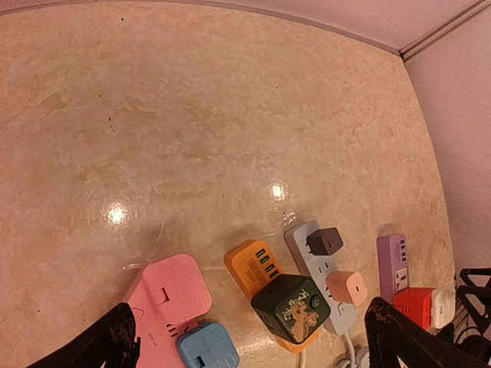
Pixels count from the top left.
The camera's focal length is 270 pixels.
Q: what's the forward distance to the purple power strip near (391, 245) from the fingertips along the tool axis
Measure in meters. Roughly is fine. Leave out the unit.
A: 0.25
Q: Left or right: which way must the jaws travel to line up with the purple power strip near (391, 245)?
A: right
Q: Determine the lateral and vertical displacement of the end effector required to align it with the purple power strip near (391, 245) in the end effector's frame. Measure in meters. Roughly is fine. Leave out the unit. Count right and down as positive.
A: 0.24, 0.18
